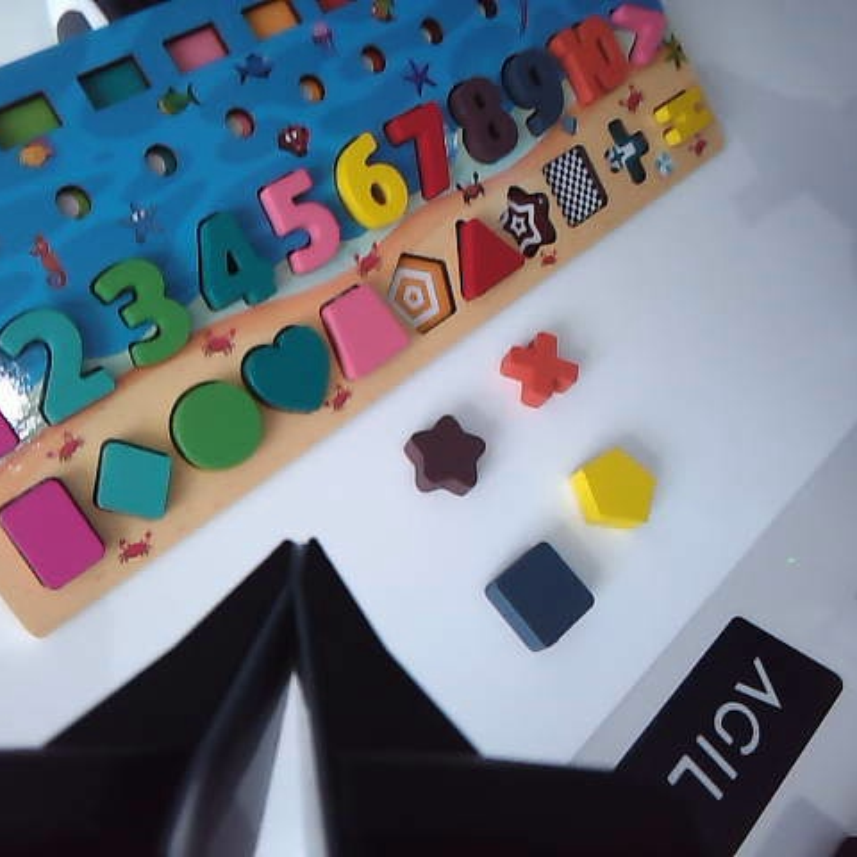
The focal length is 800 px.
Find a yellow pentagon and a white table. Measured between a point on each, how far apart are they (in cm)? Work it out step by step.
Yellow pentagon: at (615, 488), depth: about 36.3 cm
White table: at (757, 322), depth: about 42.2 cm
Difference in the image plane: about 12.5 cm
Depth difference = 42.2 - 36.3 = 5.9 cm
Total distance = sqrt(difference in the image plane^2 + depth difference^2) = sqrt(12.5^2 + 5.9^2) = 13.8 cm
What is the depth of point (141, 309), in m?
0.305
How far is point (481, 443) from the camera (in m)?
0.352
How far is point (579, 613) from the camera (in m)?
0.342
